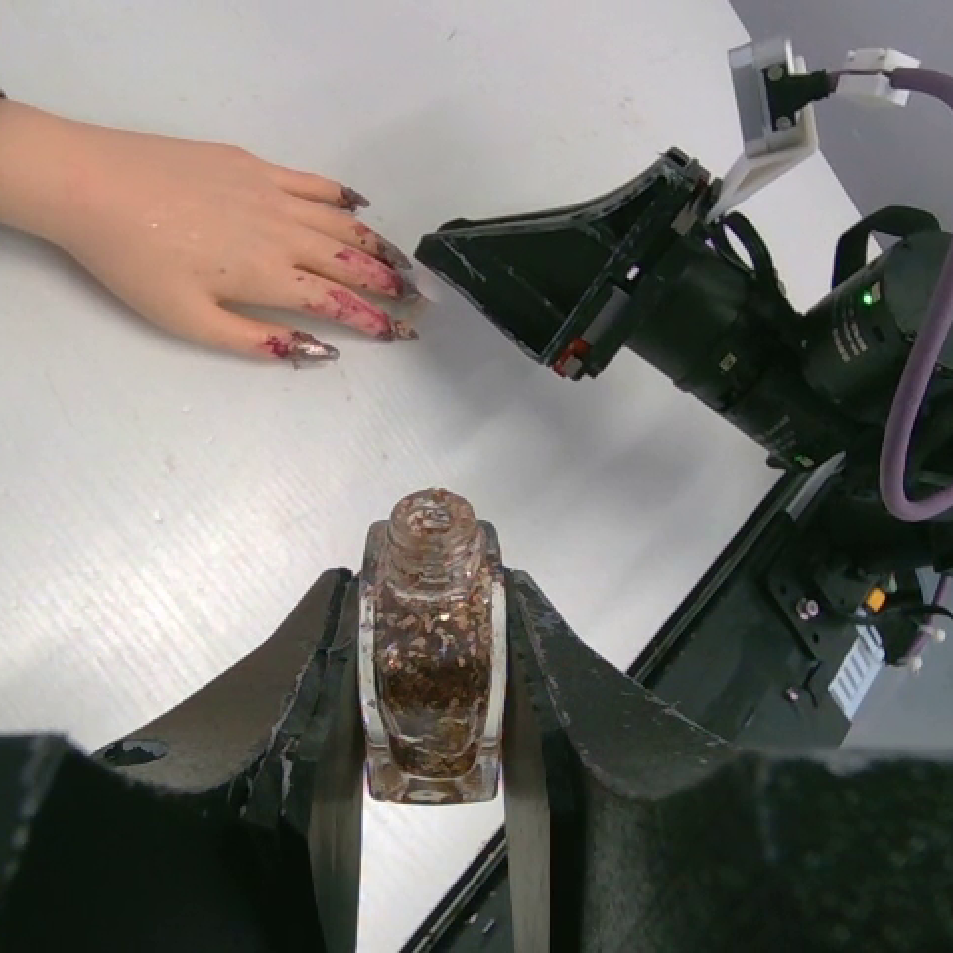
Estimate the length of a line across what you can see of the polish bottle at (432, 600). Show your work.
True span ≈ 4.7 cm
Edges: (432, 491), (432, 803)
Span in pixels = 803 - 491 = 312 px
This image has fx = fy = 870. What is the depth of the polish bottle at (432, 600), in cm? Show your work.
Distance from the camera = focal length * true span / span in pixels = 870 * 4.7 / 312 = 13.1 cm
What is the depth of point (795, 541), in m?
0.556
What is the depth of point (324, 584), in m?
0.134
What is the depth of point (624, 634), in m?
0.477
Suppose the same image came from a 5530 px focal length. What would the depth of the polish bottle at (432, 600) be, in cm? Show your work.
Distance from the camera = focal length * true span / span in pixels = 5530 * 4.7 / 312 = 83.3 cm
